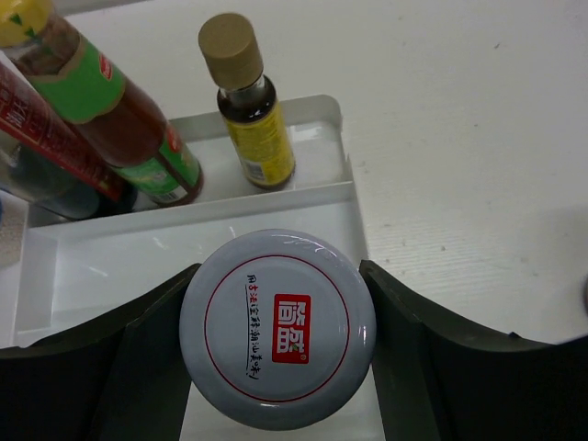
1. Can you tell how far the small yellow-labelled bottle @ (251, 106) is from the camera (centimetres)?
21.1 centimetres.
